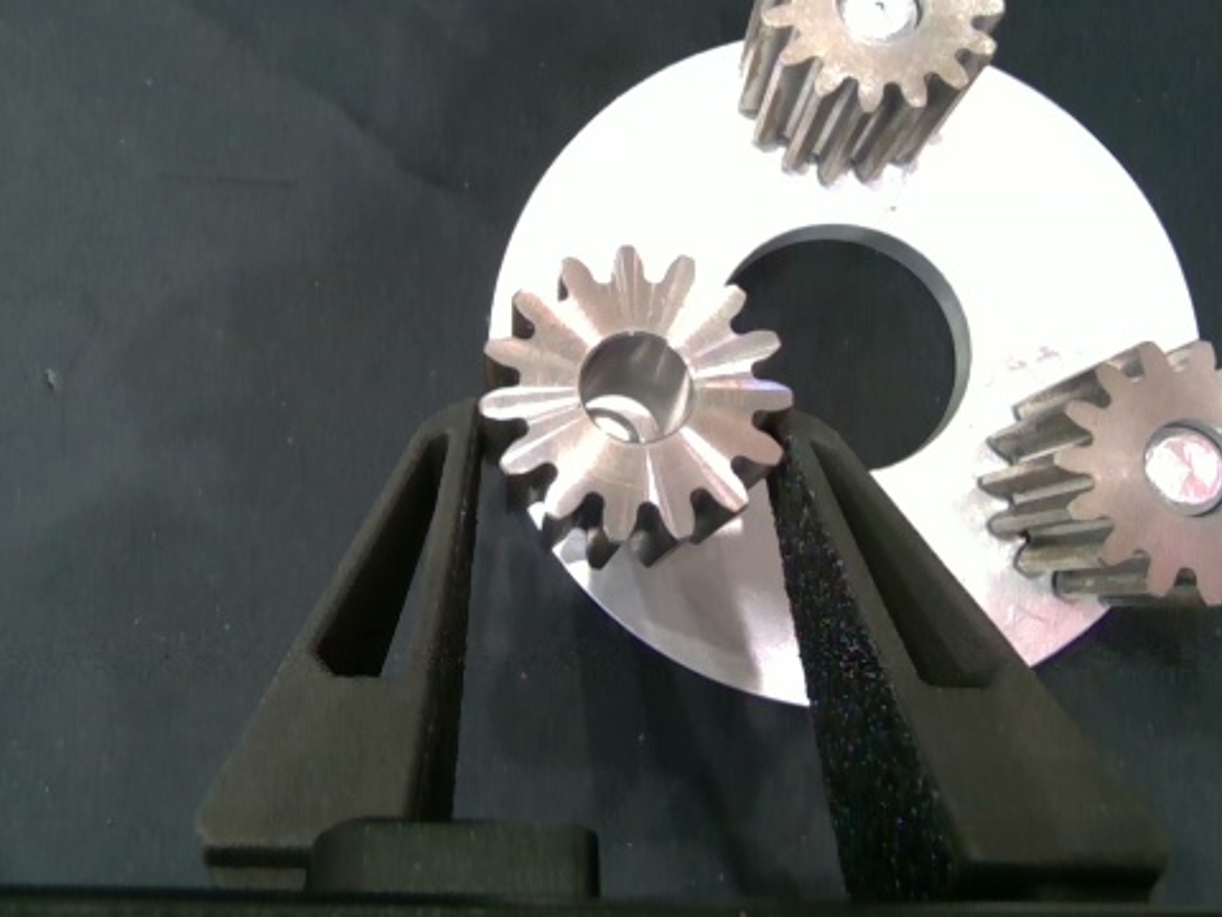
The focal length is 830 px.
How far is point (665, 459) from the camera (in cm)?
10.8
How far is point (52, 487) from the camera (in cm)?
17.0
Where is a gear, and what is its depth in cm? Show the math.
Location: (861, 67)
Edges: (744, 91), (963, 91)
Apparent size = 963 - 744 = 219 px
Actual size ~ 3.9 cm
Depth = focal length * actual size / apparent size = 830 * 3.9 / 219 = 14.8 cm
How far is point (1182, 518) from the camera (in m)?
0.127
